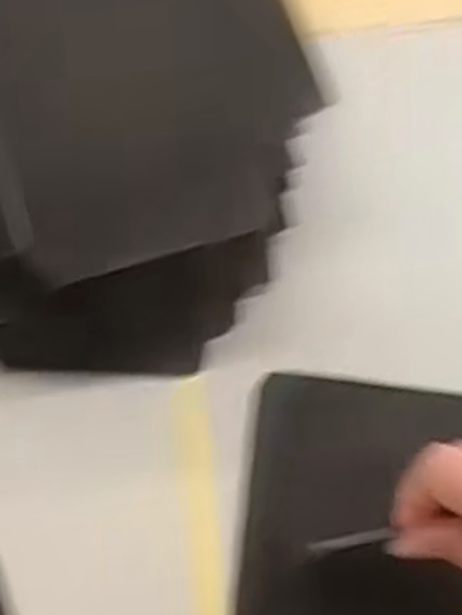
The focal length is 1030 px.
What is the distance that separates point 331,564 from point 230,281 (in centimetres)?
15.6

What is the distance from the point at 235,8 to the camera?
520 millimetres

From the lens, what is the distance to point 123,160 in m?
0.503

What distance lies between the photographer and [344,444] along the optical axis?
54.3cm

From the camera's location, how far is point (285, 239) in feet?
1.850

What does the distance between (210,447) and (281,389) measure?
48mm

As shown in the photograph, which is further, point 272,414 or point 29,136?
point 272,414

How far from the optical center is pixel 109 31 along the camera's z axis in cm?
50.9

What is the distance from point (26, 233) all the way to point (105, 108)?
7.3 cm

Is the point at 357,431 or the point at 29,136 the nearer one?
the point at 29,136

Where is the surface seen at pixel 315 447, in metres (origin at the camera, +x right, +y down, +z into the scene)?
(0.044, 0.073, 0.539)

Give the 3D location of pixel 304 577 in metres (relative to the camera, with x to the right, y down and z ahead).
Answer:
(0.039, 0.138, 0.522)

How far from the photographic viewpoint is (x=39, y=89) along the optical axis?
0.493 metres

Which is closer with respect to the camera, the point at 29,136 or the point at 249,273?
the point at 29,136

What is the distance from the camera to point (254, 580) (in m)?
0.518

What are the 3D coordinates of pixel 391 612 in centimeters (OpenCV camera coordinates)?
(8.3, 15.7, 52.3)

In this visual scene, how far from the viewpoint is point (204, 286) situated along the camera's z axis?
1.770 ft

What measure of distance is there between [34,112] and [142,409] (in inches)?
6.06

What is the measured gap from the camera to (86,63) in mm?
504

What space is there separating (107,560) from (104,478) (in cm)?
4.2

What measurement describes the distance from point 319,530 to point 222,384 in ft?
0.300
